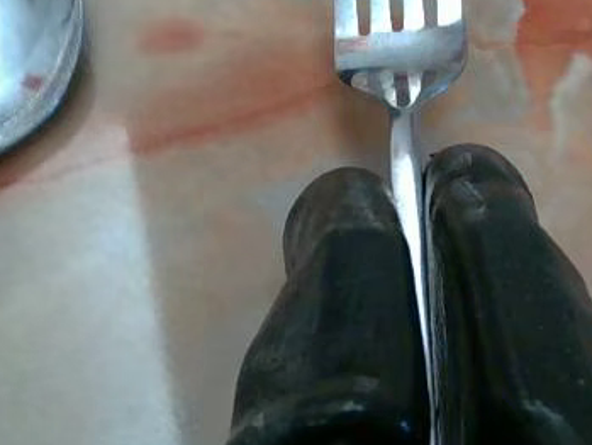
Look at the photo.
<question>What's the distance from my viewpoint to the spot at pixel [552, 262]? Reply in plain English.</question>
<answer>The distance from the camera to the spot at pixel [552, 262] is 7.2cm.</answer>
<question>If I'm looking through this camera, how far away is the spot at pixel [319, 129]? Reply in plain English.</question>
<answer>Looking through the camera, the spot at pixel [319, 129] is about 13.2cm away.</answer>
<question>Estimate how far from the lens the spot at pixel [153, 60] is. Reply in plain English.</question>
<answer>Relative to the camera, the spot at pixel [153, 60] sits at a depth of 13.9cm.</answer>
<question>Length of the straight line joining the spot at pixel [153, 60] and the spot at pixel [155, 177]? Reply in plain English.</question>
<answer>The actual distance between the spot at pixel [153, 60] and the spot at pixel [155, 177] is close to 3.0cm.</answer>
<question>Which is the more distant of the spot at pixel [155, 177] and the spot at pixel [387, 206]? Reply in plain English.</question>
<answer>Of the two, the spot at pixel [155, 177] and the spot at pixel [387, 206], the farther is the spot at pixel [155, 177].</answer>
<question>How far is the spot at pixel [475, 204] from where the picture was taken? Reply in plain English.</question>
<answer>The distance from the camera to the spot at pixel [475, 204] is 8.7cm.</answer>
